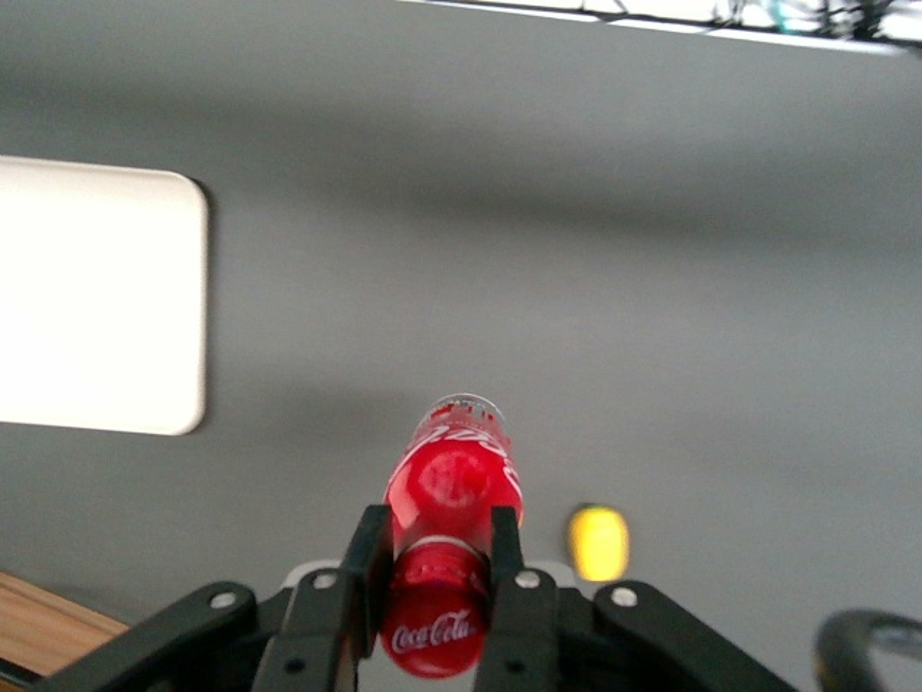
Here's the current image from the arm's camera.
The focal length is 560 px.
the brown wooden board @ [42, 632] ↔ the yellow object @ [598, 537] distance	57.2 centimetres
